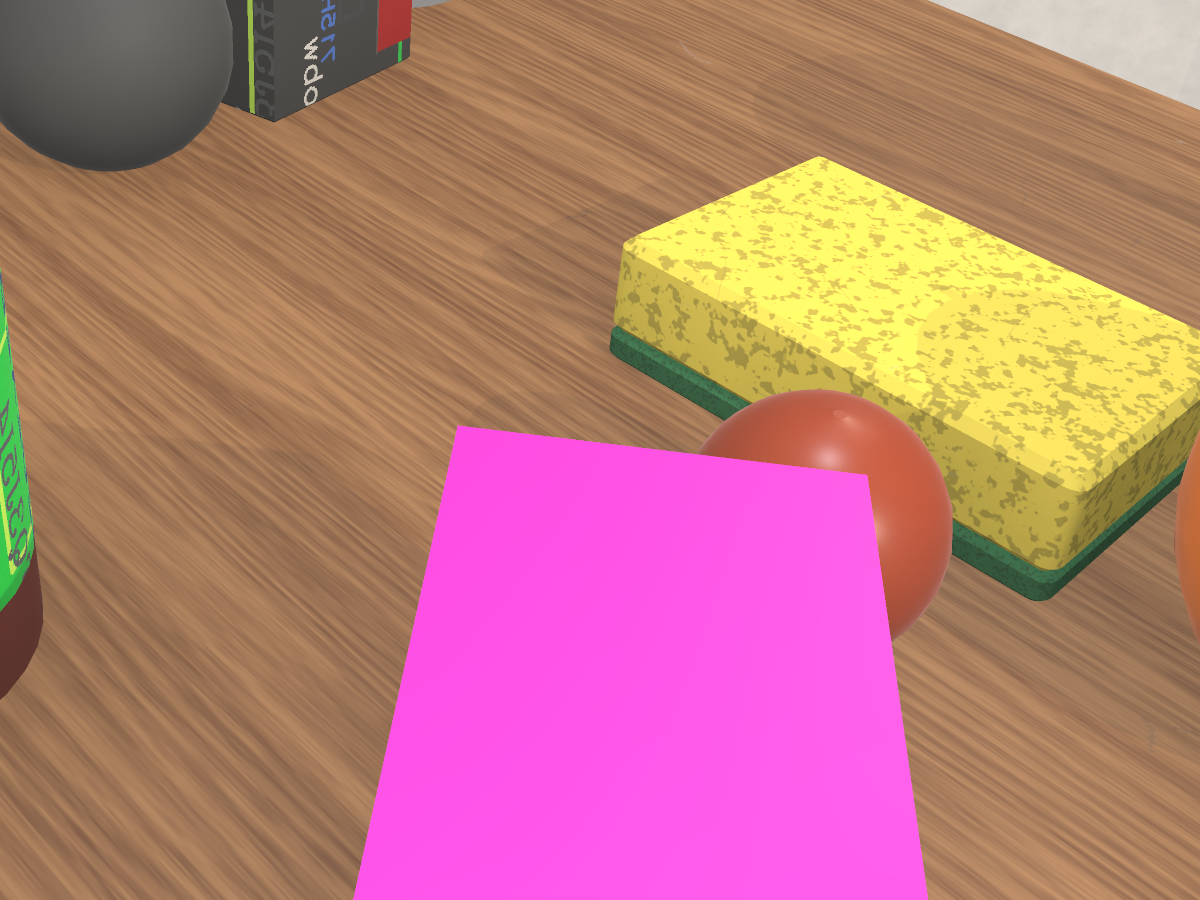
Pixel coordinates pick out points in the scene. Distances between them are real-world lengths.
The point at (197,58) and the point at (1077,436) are 197 millimeters apart.
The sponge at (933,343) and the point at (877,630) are 134 millimeters apart.
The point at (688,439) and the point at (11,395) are 129 millimeters apart.
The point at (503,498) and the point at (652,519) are 16 millimeters apart.
